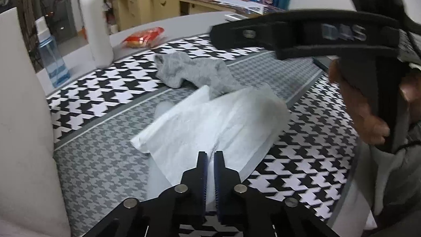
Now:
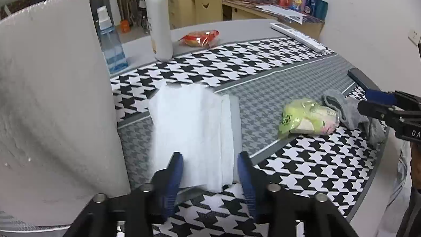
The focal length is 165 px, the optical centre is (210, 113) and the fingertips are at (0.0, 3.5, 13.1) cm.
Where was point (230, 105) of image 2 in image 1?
[164, 113]
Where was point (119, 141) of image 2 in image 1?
[54, 166]
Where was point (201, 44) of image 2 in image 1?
[143, 45]
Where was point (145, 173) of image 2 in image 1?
[79, 199]
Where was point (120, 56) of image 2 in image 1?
[61, 69]
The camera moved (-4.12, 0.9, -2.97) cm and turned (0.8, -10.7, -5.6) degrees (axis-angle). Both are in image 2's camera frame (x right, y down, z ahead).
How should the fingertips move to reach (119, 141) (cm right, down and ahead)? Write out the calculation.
Same point in image 1: (54, 166)
Lens distortion: too large to triangulate
Depth by eye ≈ 15.3 cm
Right of the camera ≈ -9.5 cm
Down from the camera ≈ 2.9 cm
From the fingertips = (right, down, depth) - fingertips = (-9.5, 2.9, 15.3) - (0.0, 3.5, 13.1) = (-9.5, -0.6, 2.2) cm
Between the fingers? no
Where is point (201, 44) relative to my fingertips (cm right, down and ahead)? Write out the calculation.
Same point in image 1: (143, 45)
Lens distortion: too large to triangulate
Depth by eye ≈ 31.9 cm
Right of the camera ≈ -1.8 cm
Down from the camera ≈ -14.2 cm
From the fingertips = (right, down, depth) - fingertips = (-1.8, -14.2, 31.9) - (0.0, 3.5, 13.1) = (-1.8, -17.7, 18.8) cm
Between the fingers? no
